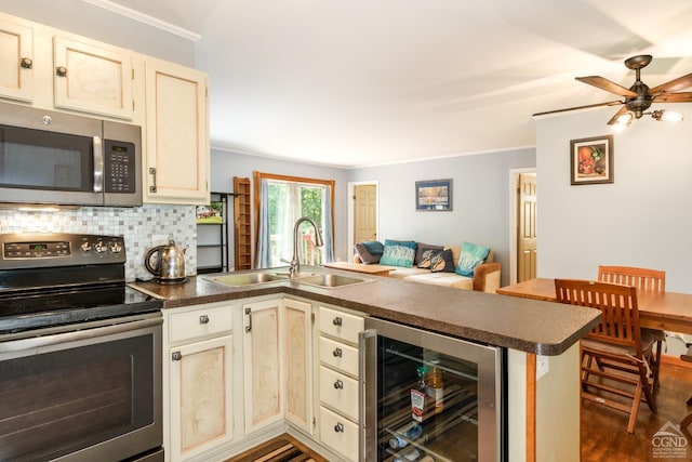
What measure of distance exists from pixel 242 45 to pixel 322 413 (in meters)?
2.29

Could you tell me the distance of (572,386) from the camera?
4.90 feet

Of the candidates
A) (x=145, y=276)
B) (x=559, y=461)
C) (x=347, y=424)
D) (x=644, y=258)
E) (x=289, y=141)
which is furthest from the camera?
(x=289, y=141)

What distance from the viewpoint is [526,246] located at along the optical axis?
576 centimetres

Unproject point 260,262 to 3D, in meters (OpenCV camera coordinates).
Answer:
(-1.45, 0.53, 6.27)

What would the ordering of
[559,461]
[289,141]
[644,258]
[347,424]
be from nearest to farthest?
1. [559,461]
2. [347,424]
3. [644,258]
4. [289,141]

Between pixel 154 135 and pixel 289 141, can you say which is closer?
pixel 154 135

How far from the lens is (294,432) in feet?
6.93

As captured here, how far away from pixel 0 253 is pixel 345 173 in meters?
6.56

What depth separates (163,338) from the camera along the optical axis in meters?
1.70

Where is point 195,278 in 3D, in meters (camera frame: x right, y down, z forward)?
(-0.96, 0.30, 2.36)

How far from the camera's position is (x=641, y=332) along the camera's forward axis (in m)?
2.43

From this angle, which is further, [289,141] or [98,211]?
[289,141]

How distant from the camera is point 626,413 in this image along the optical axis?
2475mm

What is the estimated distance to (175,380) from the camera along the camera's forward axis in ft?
5.70

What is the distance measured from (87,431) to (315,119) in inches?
135

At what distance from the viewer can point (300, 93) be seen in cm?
333

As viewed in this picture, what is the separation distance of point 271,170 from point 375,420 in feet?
18.0

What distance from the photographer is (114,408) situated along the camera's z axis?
1.56 metres

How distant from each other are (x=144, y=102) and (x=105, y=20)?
0.54 metres

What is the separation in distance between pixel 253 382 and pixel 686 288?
3.57 metres

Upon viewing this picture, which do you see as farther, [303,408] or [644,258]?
[644,258]

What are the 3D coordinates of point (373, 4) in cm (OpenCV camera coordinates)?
(15, -120, 197)
